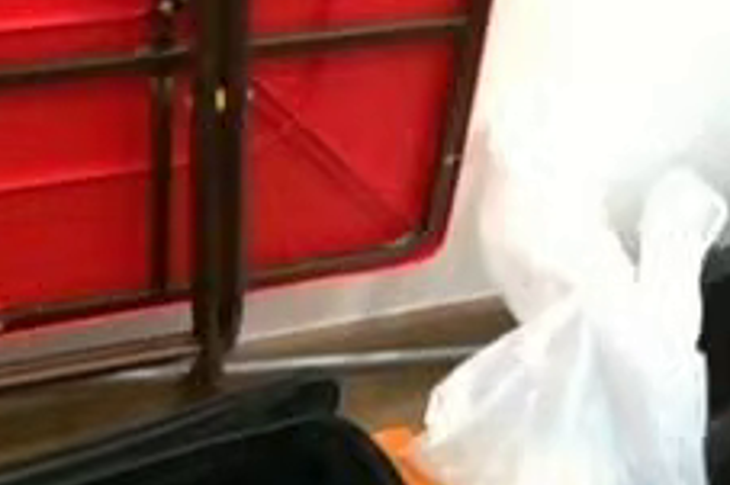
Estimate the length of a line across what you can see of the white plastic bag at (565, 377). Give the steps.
Actual size ≈ 19.7 cm
Edges: (462, 368), (705, 390)
Size in pixels = √((705 − 462)² + (390 − 368)²) = 244 px
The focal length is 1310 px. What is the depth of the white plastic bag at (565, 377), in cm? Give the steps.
Distance from the camera = focal length × actual size ÷ size in pixels = 1310 × 19.7 ÷ 244 = 105.8 cm
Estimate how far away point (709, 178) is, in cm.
130.0
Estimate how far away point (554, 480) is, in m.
1.09
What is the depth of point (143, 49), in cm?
90.5
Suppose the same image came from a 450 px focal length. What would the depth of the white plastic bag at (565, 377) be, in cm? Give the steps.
Distance from the camera = focal length × actual size ÷ size in pixels = 450 × 19.7 ÷ 244 = 36.3 cm
